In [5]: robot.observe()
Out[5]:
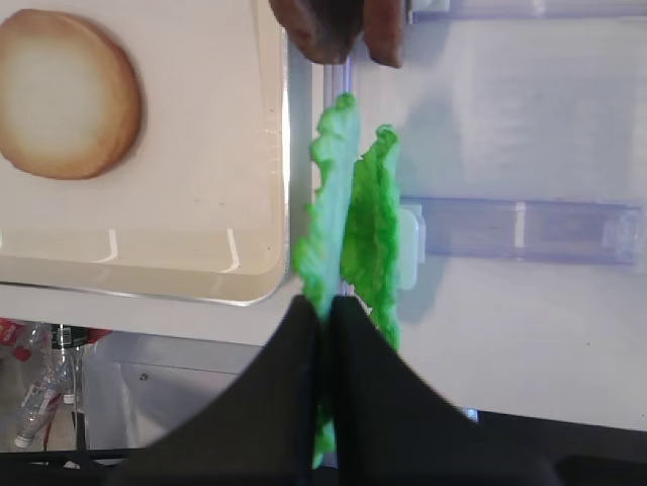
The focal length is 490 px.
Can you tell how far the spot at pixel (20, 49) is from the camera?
About 11.3 in.

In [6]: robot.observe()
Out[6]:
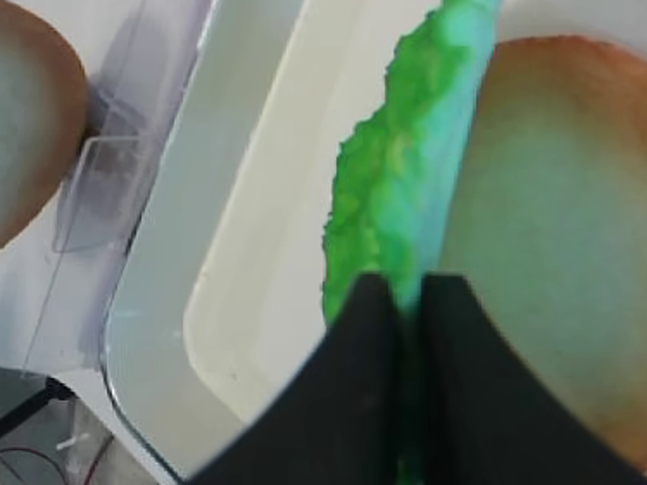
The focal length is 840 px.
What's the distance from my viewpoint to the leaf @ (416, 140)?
About 4.9 in.

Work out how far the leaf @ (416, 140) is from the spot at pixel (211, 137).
About 5.7 in.

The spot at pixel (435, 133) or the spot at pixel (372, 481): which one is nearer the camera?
The spot at pixel (372, 481).

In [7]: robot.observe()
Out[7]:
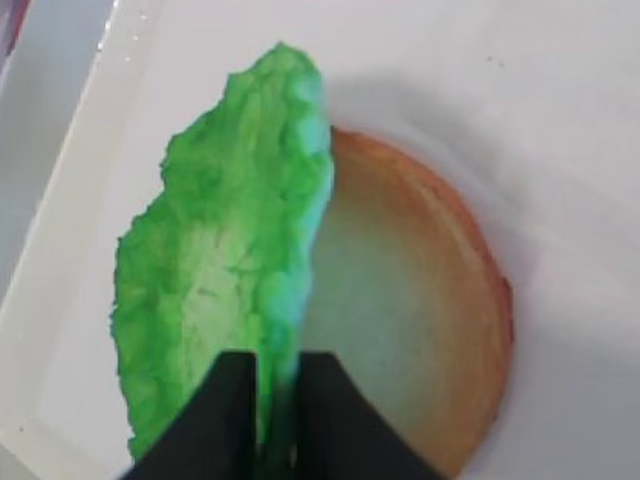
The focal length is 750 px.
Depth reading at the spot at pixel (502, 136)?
About 7.3 in.

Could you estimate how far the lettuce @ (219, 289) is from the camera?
About 5.3 in.

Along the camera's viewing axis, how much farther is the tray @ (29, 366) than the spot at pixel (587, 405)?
About 3.0 in.

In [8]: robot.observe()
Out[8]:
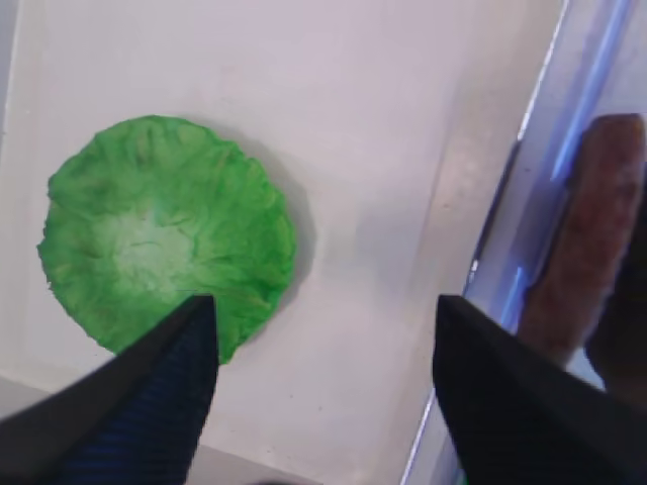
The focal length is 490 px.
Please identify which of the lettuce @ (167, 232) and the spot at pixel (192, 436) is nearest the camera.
The spot at pixel (192, 436).

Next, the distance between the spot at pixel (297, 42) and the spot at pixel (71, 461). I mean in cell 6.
About 56.6 in.

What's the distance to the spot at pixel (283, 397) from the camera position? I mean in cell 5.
About 2.9 in.

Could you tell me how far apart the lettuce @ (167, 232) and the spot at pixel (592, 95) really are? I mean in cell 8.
About 7.6 in.

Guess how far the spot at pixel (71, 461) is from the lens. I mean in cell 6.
About 61.3 in.

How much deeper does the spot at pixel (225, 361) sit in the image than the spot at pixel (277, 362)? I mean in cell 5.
About 20.8 in.

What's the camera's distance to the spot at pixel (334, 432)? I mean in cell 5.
About 4.4 in.

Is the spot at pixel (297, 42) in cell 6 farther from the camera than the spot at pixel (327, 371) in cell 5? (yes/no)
Yes.

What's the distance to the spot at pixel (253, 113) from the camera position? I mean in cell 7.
About 5.4 in.

